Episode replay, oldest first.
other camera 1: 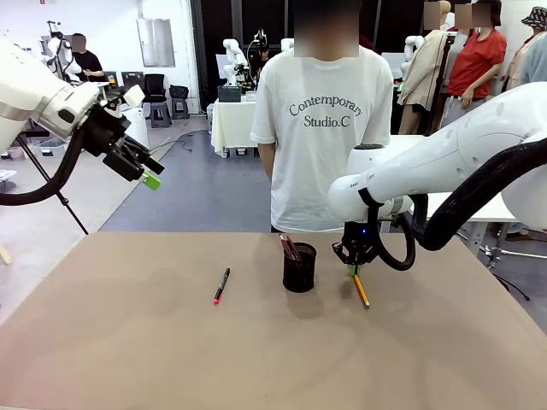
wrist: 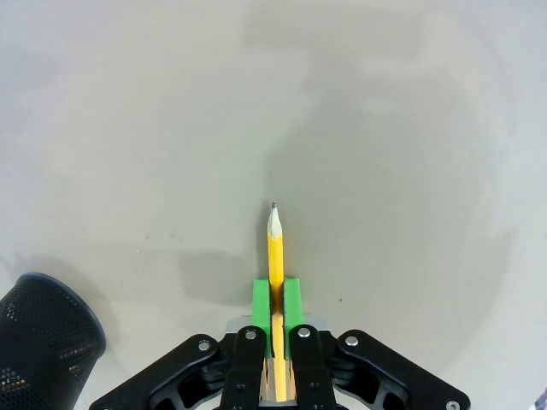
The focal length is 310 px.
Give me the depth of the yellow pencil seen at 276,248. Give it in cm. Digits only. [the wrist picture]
14.6
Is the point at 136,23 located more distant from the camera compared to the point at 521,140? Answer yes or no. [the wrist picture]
no
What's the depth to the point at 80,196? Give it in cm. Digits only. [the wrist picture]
14.3
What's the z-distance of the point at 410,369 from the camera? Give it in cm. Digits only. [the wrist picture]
8.3
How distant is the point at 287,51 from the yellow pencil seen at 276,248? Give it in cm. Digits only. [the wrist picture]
9.0
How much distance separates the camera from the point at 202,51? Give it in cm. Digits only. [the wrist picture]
12.0
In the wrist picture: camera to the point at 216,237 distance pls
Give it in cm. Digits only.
15.2
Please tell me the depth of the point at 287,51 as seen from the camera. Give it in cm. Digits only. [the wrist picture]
12.0
